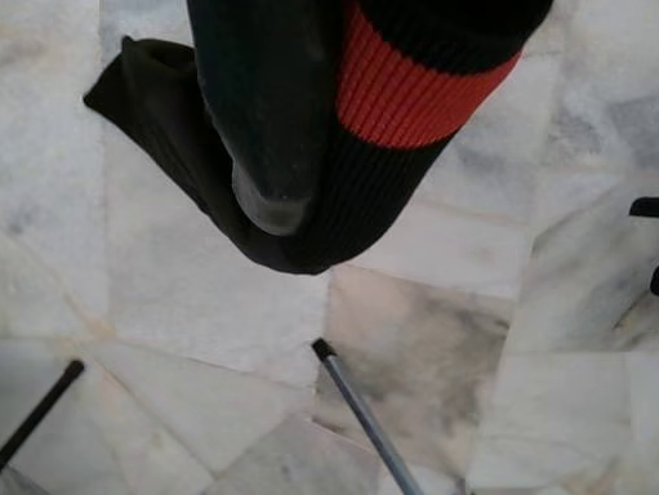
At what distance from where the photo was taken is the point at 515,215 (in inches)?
29.84

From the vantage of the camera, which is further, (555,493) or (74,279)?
(555,493)

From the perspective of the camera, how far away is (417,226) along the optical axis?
739mm

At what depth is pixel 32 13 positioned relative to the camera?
0.577 m

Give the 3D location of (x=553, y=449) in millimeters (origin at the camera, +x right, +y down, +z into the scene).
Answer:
(403, 363, 930)

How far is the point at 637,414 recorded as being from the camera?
935 mm

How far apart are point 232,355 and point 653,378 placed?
726 millimetres

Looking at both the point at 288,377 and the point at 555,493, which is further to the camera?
the point at 555,493

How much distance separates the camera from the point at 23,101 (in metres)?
0.604

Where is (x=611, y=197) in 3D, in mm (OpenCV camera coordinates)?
(409, -72, 774)

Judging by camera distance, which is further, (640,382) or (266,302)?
(640,382)

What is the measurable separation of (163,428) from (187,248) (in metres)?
0.311

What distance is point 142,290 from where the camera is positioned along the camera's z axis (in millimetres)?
710

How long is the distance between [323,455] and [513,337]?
0.371 metres

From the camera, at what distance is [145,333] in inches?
28.86

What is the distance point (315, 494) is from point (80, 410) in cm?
42.2

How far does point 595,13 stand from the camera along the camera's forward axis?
2.226 feet

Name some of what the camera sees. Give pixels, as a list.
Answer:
- red band (417, 75)
